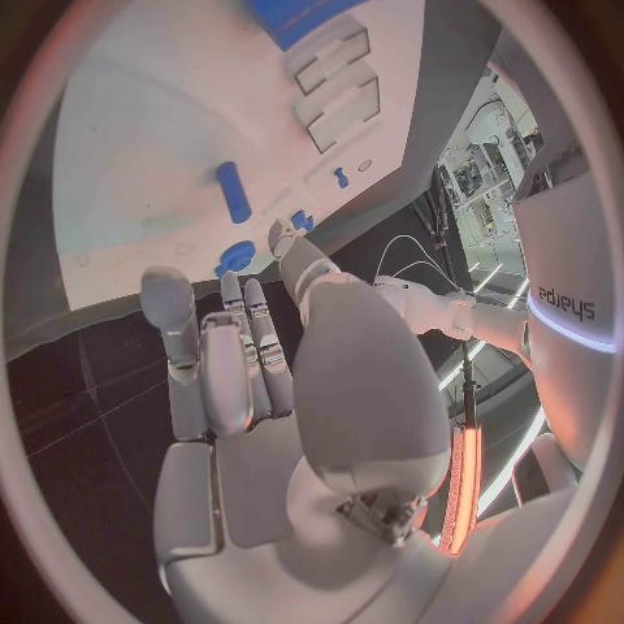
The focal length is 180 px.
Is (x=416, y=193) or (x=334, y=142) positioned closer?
(x=334, y=142)

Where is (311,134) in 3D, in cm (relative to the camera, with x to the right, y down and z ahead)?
(0.4, -11.6, 11.6)

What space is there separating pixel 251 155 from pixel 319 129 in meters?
0.061

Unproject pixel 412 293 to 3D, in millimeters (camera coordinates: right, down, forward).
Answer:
(270, -37, 399)

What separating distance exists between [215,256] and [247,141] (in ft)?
0.568

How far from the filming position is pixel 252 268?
0.396 meters

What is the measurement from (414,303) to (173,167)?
0.488m

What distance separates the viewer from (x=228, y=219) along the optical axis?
0.190 meters

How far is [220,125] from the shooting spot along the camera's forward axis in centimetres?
8.8

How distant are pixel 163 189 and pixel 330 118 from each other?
0.142m

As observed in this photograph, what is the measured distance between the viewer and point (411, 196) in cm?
52.5

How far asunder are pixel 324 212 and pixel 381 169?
0.126 m

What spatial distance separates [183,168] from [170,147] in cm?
2.1

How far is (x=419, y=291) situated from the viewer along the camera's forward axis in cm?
40.1

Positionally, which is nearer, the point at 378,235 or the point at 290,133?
the point at 290,133

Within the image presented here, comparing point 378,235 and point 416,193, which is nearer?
point 416,193

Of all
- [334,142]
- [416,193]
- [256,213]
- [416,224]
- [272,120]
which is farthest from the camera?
[416,224]

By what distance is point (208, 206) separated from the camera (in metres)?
0.151

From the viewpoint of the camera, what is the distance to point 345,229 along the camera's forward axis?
52.8cm

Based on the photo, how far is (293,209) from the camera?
0.246 meters

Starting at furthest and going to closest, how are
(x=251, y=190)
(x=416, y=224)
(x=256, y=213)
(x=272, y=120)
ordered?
1. (x=416, y=224)
2. (x=256, y=213)
3. (x=251, y=190)
4. (x=272, y=120)

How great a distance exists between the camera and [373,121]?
0.145 meters

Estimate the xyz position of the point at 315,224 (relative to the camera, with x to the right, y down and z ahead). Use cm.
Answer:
(1.8, -14.8, 35.5)
